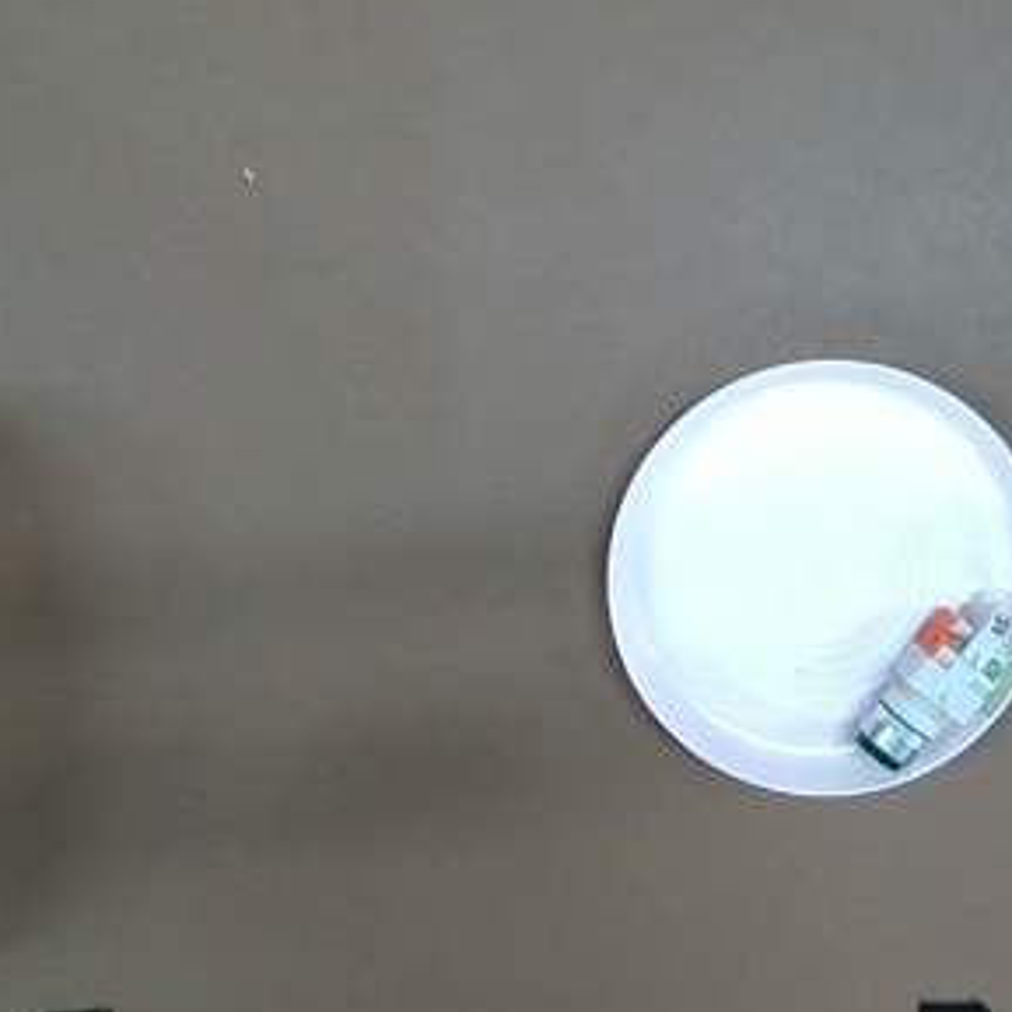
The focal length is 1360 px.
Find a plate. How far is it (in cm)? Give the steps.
Pixel: (821, 506)
Edge pixels: (828, 362), (828, 793)
Span in the image = 793 - 362 = 431 px
Real span ≈ 18.2 cm
Depth = focal length × real span / span in the image = 1360 × 18.2 / 431 = 57.4 cm
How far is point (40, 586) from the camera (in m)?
0.597
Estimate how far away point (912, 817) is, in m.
0.594
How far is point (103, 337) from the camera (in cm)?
58.2
